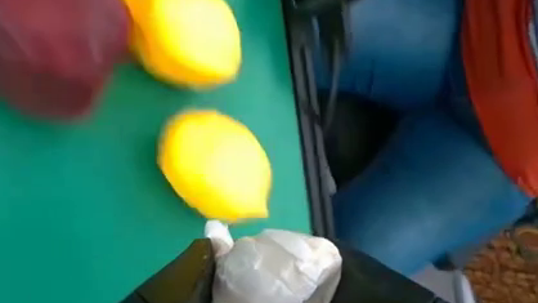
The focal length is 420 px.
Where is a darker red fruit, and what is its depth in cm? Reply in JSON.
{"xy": [28, 12], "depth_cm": 14.6}
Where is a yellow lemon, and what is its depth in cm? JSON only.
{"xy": [214, 164], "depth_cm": 21.1}
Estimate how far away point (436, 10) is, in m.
0.571
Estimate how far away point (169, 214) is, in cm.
23.3
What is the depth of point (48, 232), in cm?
19.5
